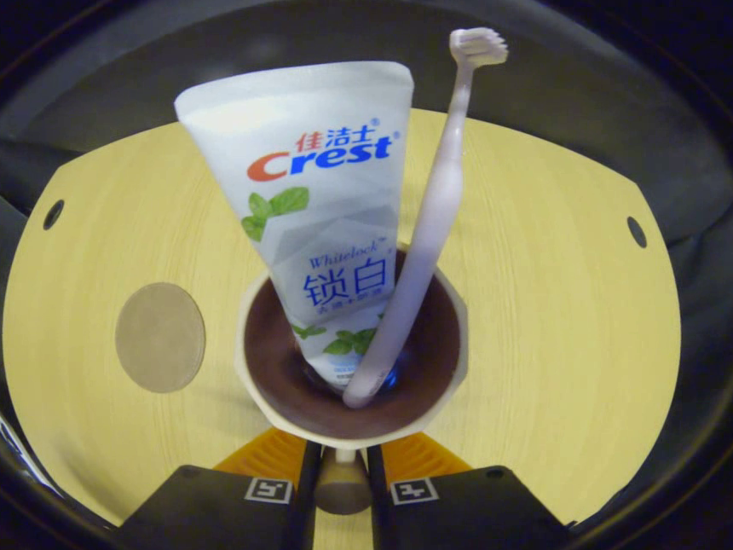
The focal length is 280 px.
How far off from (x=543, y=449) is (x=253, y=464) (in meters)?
0.225

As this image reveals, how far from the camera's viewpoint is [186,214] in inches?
8.00

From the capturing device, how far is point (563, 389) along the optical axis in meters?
0.168

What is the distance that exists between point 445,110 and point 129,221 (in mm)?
400

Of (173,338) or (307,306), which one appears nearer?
(307,306)

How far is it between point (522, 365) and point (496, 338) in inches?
1.39

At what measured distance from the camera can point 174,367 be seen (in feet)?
0.509

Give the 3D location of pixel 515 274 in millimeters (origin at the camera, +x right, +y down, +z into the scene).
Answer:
(124, -3, 204)

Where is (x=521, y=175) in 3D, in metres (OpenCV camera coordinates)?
(0.173, -0.127, 0.250)

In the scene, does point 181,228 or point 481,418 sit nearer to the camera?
point 481,418

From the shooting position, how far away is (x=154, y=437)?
129 millimetres

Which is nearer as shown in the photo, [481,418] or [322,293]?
[322,293]

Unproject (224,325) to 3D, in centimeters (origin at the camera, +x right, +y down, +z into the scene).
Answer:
(-10.0, 3.9, 17.2)

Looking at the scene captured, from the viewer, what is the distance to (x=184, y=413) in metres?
0.142

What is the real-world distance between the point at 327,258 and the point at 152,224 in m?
0.234

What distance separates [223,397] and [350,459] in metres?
0.119

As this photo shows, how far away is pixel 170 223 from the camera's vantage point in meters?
0.199

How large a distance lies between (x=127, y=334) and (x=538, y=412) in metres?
0.348

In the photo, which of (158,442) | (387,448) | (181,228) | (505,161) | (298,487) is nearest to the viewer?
(298,487)

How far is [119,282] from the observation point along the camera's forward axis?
17.5 cm

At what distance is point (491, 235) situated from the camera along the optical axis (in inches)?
8.50

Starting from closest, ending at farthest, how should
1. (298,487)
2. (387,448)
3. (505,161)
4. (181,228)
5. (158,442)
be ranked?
1. (298,487)
2. (387,448)
3. (158,442)
4. (181,228)
5. (505,161)

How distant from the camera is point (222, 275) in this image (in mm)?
185
